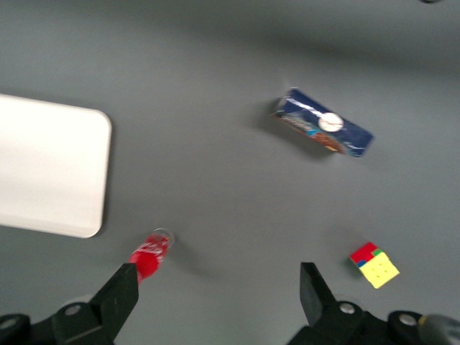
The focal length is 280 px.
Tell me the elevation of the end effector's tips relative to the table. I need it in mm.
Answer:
423
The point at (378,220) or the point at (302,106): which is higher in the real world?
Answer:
point at (302,106)
